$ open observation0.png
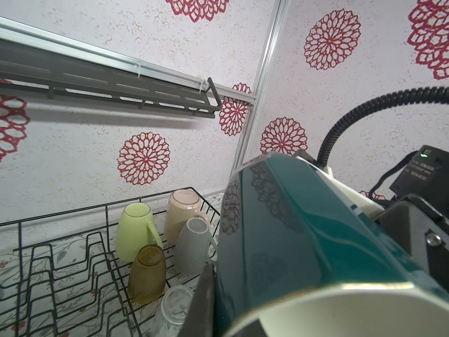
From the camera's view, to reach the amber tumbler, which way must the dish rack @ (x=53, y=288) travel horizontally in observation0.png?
Right
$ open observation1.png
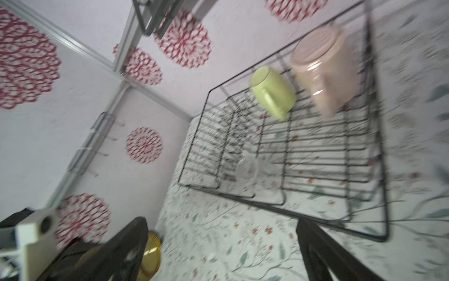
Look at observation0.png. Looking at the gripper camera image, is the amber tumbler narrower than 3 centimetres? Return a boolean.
False
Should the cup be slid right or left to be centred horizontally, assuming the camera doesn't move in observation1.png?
Left
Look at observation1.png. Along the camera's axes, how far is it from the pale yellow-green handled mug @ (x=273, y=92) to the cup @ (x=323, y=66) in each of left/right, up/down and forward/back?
4.5 centimetres right, then 1.0 centimetres up, then 10.4 centimetres back
